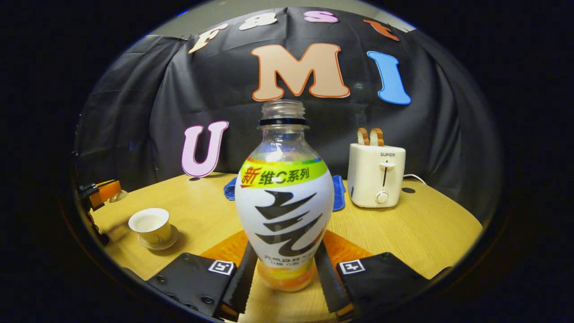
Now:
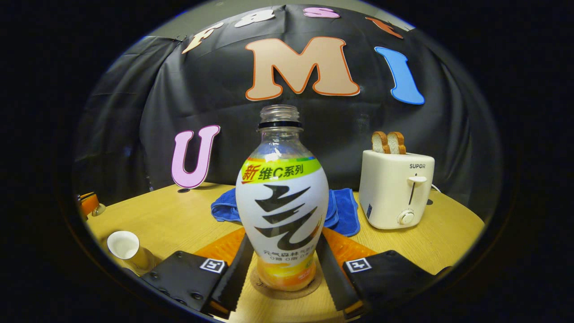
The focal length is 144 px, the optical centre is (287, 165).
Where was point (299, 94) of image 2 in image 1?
[298, 96]
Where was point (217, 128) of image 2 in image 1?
[225, 123]
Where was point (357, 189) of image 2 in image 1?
[346, 176]
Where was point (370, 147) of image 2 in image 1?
[356, 141]
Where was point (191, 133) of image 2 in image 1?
[200, 127]
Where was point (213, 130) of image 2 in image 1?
[222, 125]
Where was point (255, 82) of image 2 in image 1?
[261, 85]
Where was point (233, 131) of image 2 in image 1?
[241, 126]
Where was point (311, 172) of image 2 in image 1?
moved
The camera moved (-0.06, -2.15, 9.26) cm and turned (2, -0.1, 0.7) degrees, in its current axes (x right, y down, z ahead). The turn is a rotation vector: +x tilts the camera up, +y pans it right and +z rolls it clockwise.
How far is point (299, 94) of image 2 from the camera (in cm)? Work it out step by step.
Match in image 1: (298, 96)
Lens distortion: too large to triangulate
Depth by eye ≈ 44.4 cm
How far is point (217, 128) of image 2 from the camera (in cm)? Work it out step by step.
Match in image 1: (225, 123)
Lens distortion: too large to triangulate
Depth by eye ≈ 57.3 cm
